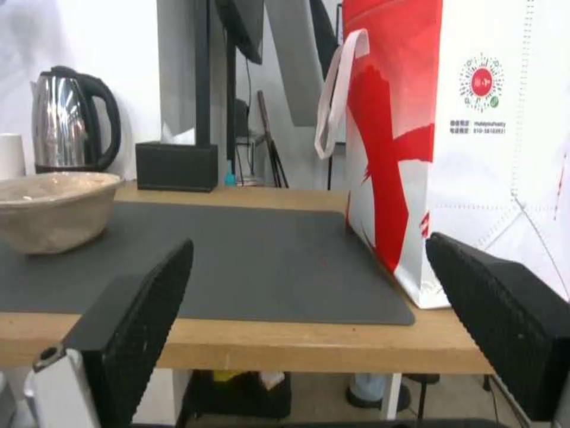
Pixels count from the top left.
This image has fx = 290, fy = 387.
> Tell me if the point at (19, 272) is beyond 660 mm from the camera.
No
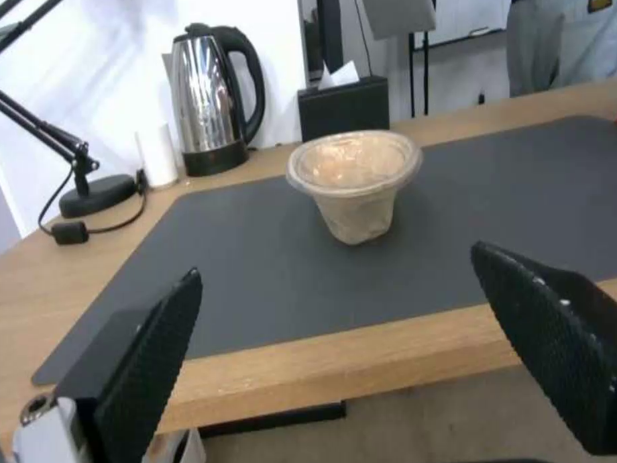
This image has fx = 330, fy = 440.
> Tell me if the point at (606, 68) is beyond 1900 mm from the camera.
No
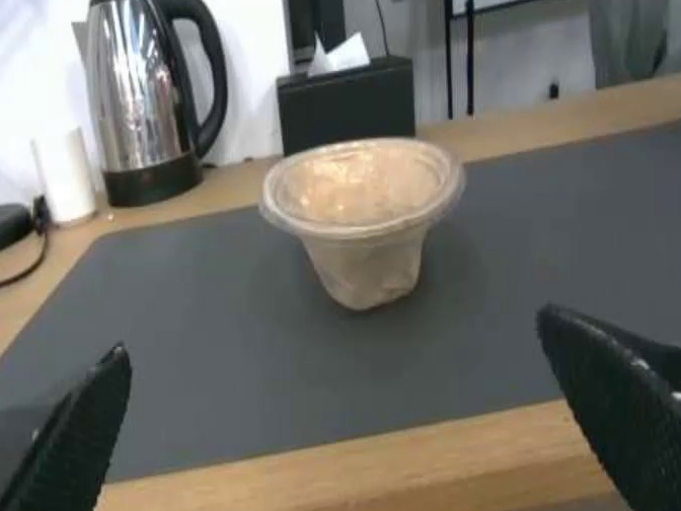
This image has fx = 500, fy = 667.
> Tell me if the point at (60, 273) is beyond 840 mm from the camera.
No
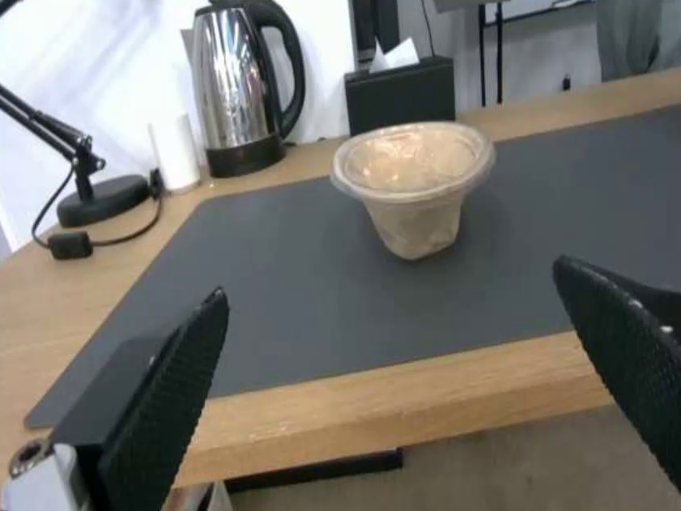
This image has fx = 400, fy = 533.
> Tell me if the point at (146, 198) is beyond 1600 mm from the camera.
No
